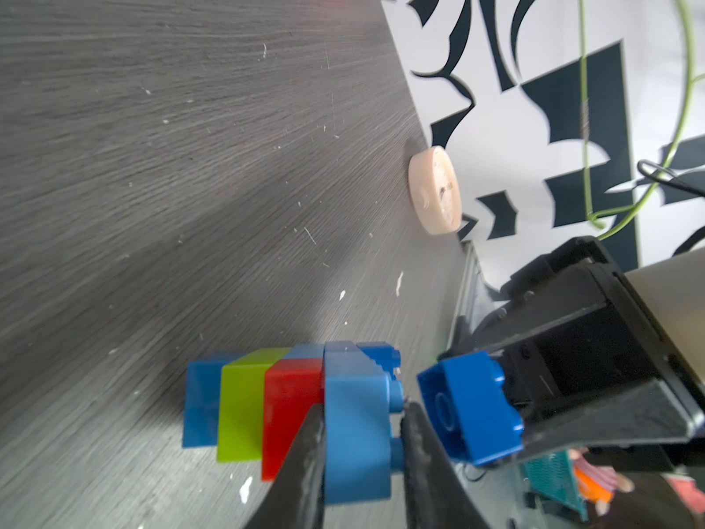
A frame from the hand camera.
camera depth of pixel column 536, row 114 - 48.5 centimeters
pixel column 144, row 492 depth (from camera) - 12.8 centimeters
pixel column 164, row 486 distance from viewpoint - 13.4 centimeters
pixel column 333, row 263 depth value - 25.5 centimeters
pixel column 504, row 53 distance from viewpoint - 46.3 centimeters
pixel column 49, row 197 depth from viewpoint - 11.6 centimeters
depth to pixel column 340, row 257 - 26.4 centimeters
